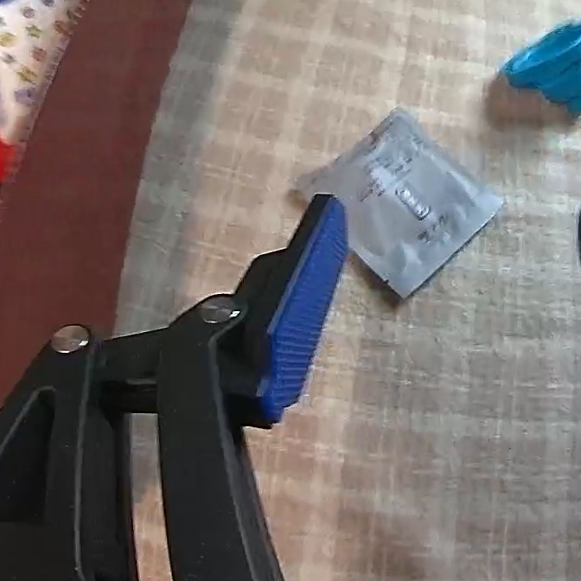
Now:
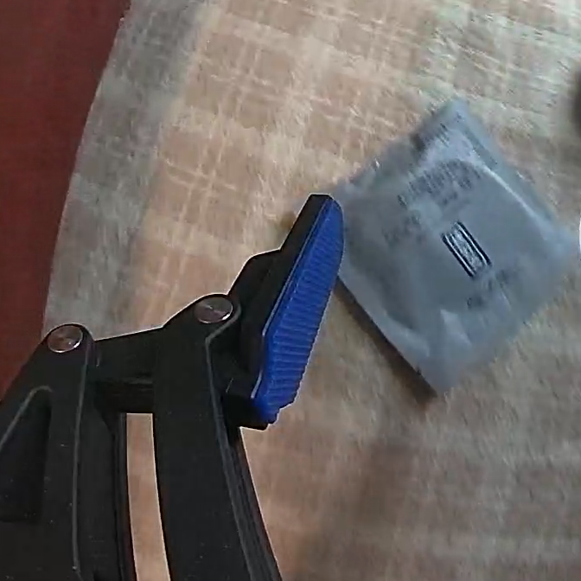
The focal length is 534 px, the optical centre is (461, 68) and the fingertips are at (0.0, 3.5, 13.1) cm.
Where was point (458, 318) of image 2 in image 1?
[412, 247]
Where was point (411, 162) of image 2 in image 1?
[370, 148]
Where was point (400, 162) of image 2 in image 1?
[363, 149]
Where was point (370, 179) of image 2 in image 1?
[343, 160]
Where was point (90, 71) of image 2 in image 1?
[148, 114]
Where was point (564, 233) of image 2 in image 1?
[486, 191]
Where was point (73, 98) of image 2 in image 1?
[138, 133]
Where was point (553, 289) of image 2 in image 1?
[482, 227]
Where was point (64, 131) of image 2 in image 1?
[132, 154]
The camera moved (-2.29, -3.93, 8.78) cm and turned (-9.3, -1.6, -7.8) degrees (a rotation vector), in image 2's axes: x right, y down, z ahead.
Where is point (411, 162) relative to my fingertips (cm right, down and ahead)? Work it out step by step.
Same point in image 1: (370, 148)
Lens distortion: small
With the camera's turn undone = (370, 148) rotated by (9.3, 1.6, 7.8) degrees = (382, 49)
Parallax in y = 49 - 162 = -113 px
Pixels from centre = 49 - 68 = -19 px
Depth = (focal length · move down - pixels from centre · move ahead) / parallax = (534 · (-3.93) - (-19) · 8.78) / (-113) = (-2098.62 - (-166.82)) / (-113) = -1931.8 / (-113) = 17.1 cm
Right of the camera = (x - centre x) · depth / focal length = (411 - 461) · 17.1 / 534 = -1.6 cm
Down from the camera = (y - centre y) · depth / focal length = (162 - 68) · 17.1 / 534 = 3.0 cm
Offset = (right, down, depth) - fingertips = (-1.6, 3.0, 17.1) - (0.0, 3.5, 13.1) = (-1.6, -0.5, 4.0) cm
Between the fingers? no
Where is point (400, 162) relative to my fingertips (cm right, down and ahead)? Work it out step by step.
Same point in image 1: (363, 149)
Lens distortion: small
With the camera's turn undone = (363, 149) rotated by (9.3, 1.6, 7.8) degrees = (375, 49)
Parallax in y = 49 - 162 = -113 px
Pixels from centre = 49 - 68 = -19 px
Depth = (focal length · move down - pixels from centre · move ahead) / parallax = (534 · (-3.93) - (-19) · 8.78) / (-113) = (-2098.62 - (-166.82)) / (-113) = -1931.8 / (-113) = 17.1 cm
Right of the camera = (x - centre x) · depth / focal length = (400 - 461) · 17.1 / 534 = -2.0 cm
Down from the camera = (y - centre y) · depth / focal length = (162 - 68) · 17.1 / 534 = 3.0 cm
Offset = (right, down, depth) - fingertips = (-2.0, 3.0, 17.1) - (0.0, 3.5, 13.1) = (-2.0, -0.5, 4.0) cm
Between the fingers? no
